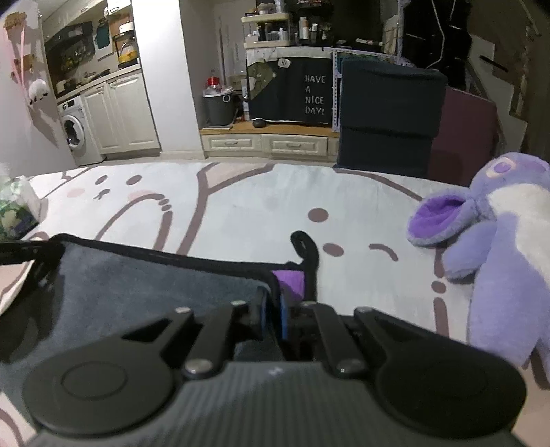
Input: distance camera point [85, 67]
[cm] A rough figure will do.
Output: 192 cm
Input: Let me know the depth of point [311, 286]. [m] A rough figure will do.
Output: 0.18 m
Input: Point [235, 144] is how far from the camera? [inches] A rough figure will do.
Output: 75 in
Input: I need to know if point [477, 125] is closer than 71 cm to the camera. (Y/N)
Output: N
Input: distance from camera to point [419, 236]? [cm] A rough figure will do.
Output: 21 cm
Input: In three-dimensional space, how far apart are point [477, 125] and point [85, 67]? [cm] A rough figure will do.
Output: 385 cm
